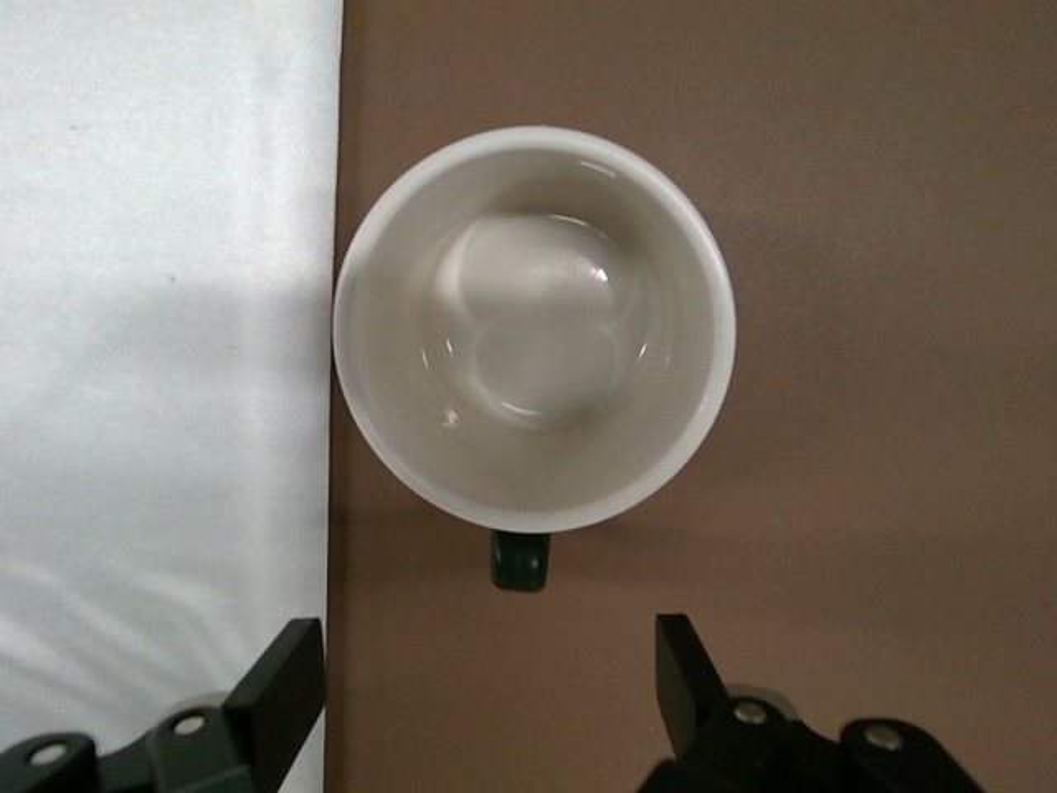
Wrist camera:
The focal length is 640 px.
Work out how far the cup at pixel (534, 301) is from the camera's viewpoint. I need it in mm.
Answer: 231 mm
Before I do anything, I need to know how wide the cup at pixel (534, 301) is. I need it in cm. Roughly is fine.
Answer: 10 cm
